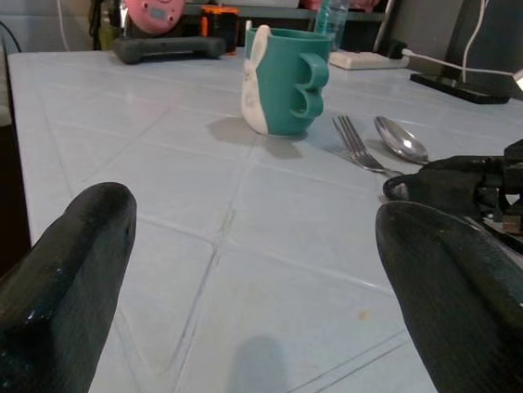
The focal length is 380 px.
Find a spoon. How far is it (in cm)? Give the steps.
Location: (400, 141)
Edge pixels: (391, 150), (409, 133)
Apparent size = √((409 − 391)² + (150 − 133)²) = 25 px
Physical size ≈ 2.2 cm
Depth = focal length × physical size ÷ apparent size = 380 × 2.2 ÷ 25 = 33.4 cm
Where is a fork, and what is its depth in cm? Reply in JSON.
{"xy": [359, 152], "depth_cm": 33.7}
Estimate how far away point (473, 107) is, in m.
0.565
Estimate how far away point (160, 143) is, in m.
0.344
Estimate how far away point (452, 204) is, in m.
0.242
